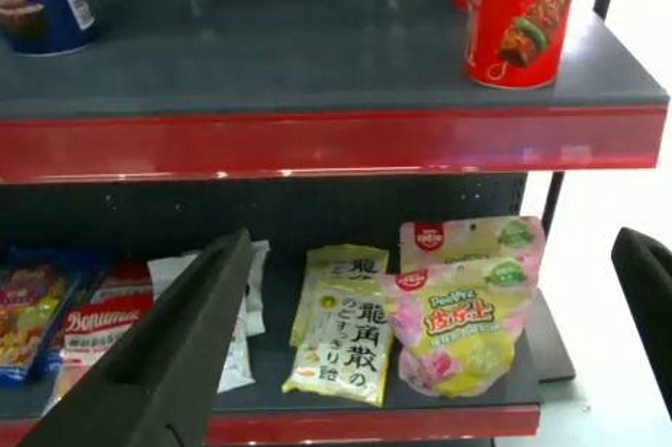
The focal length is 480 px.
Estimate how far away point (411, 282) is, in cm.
51.6
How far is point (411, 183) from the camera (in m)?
0.736
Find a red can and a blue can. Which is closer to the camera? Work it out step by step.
Red can: at (515, 37), depth: about 29.1 cm
Blue can: at (48, 26), depth: about 36.5 cm
Comparison: 29.1 < 36.5
Closer: red can
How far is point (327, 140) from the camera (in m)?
0.305
